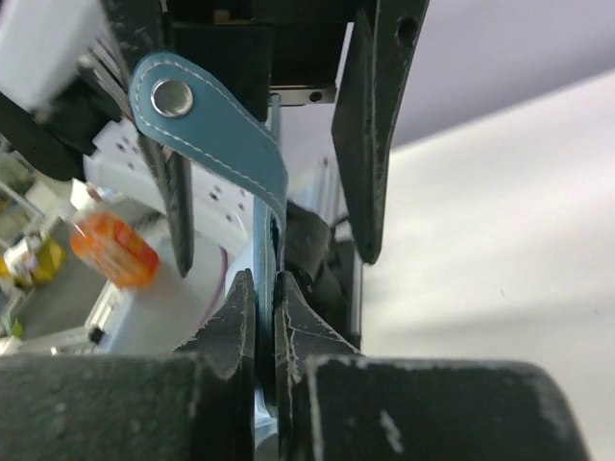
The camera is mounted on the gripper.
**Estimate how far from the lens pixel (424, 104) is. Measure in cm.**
Pixel (424, 104) sits about 66.0 centimeters away.

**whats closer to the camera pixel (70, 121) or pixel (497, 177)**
Pixel (70, 121).

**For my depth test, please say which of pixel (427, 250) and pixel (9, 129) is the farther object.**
That would be pixel (427, 250).

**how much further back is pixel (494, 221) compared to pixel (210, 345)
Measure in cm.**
Depth difference is 40.7 centimeters.

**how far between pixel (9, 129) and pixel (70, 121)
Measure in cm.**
I'd say 5.2 centimeters.

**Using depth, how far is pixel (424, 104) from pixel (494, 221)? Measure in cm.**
Close to 25.5 centimeters.

